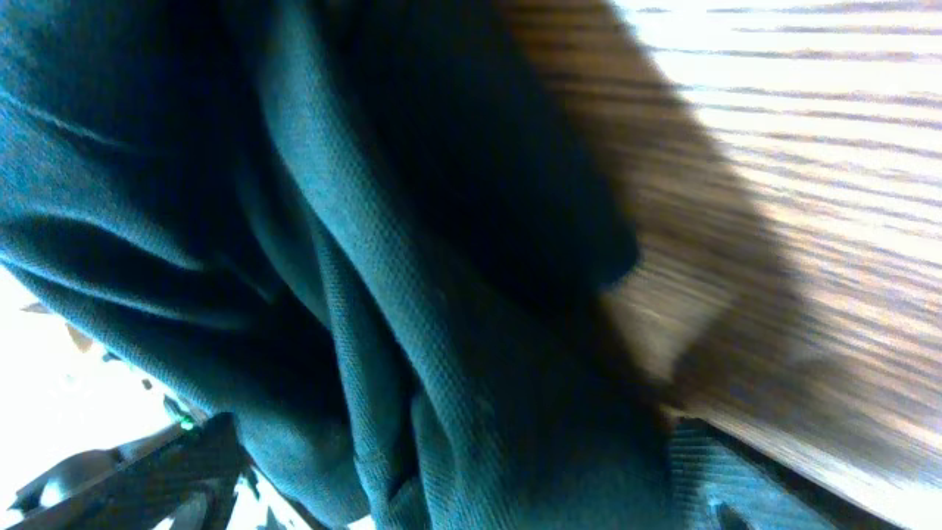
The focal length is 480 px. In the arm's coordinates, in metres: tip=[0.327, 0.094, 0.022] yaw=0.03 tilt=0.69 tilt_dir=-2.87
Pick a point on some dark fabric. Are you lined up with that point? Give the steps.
Dark fabric: at (328, 270)
Going straight down, the gripper lands at: (465, 438)
Gap right in the image ≈ -0.032 m
Gap up in the image ≈ 0.028 m
Image right, in the arm's axes = (cos(yaw), sin(yaw)) = (cos(0.03), sin(0.03)) = (1.000, 0.030)
Image up, in the arm's axes = (-sin(yaw), cos(yaw)) = (-0.030, 1.000)
Move = gap right × image right + gap up × image up = -0.032 × (1.000, 0.030) + 0.028 × (-0.030, 1.000) = (-0.033, 0.027) m
Goal = tip + move = (0.327, 0.094) + (-0.033, 0.027) = (0.294, 0.121) m
Distance to move = √((-0.033)² + 0.027²) = 0.043 m
Lined up (within 0.02 m)? 0.043 ≥ 0.02, so no
